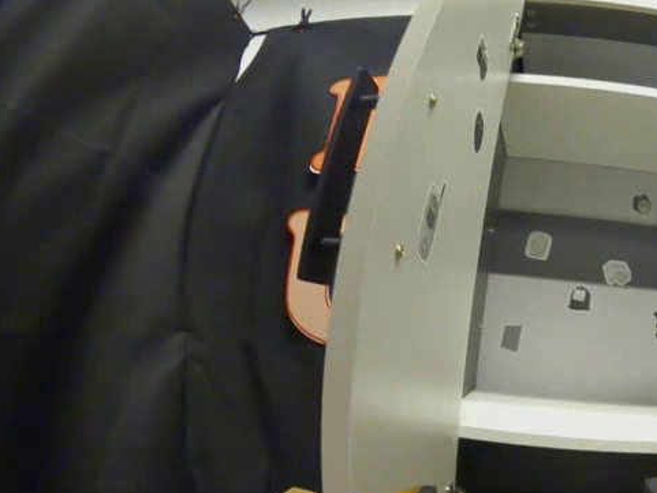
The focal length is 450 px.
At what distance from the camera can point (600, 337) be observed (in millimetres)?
557

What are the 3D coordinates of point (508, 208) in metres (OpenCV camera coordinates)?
(0.285, -0.074, 0.658)

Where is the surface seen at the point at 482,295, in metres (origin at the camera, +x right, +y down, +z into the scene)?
(0.230, 0.084, 0.620)

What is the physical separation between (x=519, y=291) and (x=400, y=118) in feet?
1.71

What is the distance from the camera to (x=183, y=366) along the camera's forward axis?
40.99 inches

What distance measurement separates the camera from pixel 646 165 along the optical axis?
55.6cm

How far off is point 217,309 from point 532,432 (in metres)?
0.91

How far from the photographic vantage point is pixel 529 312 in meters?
0.61

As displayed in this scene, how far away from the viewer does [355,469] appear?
0.18 meters

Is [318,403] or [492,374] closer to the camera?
[492,374]

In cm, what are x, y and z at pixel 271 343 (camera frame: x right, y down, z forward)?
(-16.4, 27.2, 112.8)

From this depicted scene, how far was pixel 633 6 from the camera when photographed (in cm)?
43.1

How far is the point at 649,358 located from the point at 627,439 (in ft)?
0.95

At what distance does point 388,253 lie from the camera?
0.21 m

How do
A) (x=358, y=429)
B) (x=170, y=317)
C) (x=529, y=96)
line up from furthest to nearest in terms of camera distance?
(x=170, y=317) > (x=529, y=96) > (x=358, y=429)

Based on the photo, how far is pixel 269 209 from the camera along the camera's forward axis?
1180 mm

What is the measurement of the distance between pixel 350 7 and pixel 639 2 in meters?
1.10

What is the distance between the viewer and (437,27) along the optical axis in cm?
22.5

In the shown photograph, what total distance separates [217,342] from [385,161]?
40.19 inches

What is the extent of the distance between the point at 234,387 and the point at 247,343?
0.14 m

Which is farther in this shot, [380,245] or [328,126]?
[328,126]

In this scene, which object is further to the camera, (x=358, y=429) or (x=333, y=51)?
(x=333, y=51)

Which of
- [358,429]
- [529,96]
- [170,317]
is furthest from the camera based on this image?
[170,317]
